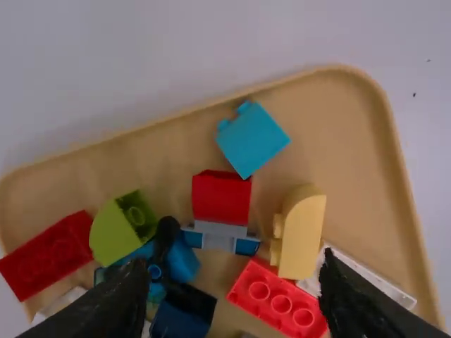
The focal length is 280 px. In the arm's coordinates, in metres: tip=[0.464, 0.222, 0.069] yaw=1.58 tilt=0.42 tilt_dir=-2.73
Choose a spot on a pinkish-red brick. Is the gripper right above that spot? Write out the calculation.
Pinkish-red brick: pixel (278, 299)
Where the gripper would land: (255, 214)
Error right in the picture ≈ 0.017 m
Error up in the picture ≈ -0.053 m
Picture right, in the arm's axes = (cos(yaw), sin(yaw)) = (cos(1.58), sin(1.58)) = (-0.009, 1.000)
Picture up, in the arm's axes = (-sin(yaw), cos(yaw)) = (-1.000, -0.009)
Move = error right × picture right + error up × picture up = 0.017 × (-0.009, 1.000) + (-0.053) × (-1.000, -0.009) = (0.053, 0.017) m
Target = tip + move = (0.464, 0.222) + (0.053, 0.017) = (0.517, 0.239) m
Length of the move = √(0.053² + 0.017²) = 0.056 m
Lined up (within 0.02 m)? 0.056 ≥ 0.02, so no
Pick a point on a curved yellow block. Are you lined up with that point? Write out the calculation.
Curved yellow block: pixel (303, 232)
Where the gripper would land: (255, 214)
Error right in the picture ≈ 0.029 m
Error up in the picture ≈ -0.002 m
Picture right, in the arm's axes = (cos(yaw), sin(yaw)) = (cos(1.58), sin(1.58)) = (-0.009, 1.000)
Picture up, in the arm's axes = (-sin(yaw), cos(yaw)) = (-1.000, -0.009)
Move = error right × picture right + error up × picture up = 0.029 × (-0.009, 1.000) + (-0.002) × (-1.000, -0.009) = (0.002, 0.029) m
Target = tip + move = (0.464, 0.222) + (0.002, 0.029) = (0.466, 0.251) m
Length of the move = √(0.002² + 0.029²) = 0.029 m
Lined up (within 0.02 m)? 0.029 ≥ 0.02, so no
